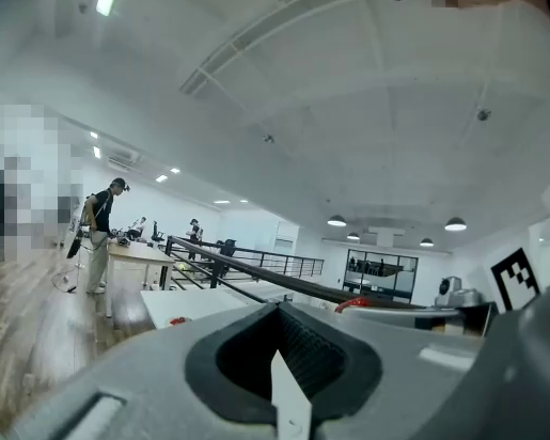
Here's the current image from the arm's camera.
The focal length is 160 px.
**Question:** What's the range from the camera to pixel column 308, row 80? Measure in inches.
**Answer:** Approx. 72.3 in.

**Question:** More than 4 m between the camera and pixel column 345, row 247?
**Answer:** Yes.

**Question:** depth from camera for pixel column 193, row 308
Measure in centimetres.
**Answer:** Approx. 78.5 cm.

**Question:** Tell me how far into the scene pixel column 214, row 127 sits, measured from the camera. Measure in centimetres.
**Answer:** Approx. 228.1 cm.

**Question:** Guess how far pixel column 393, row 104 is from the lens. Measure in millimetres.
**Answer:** Approx. 1770 mm.

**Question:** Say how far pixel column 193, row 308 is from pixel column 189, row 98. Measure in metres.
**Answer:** Approx. 2.603 m.

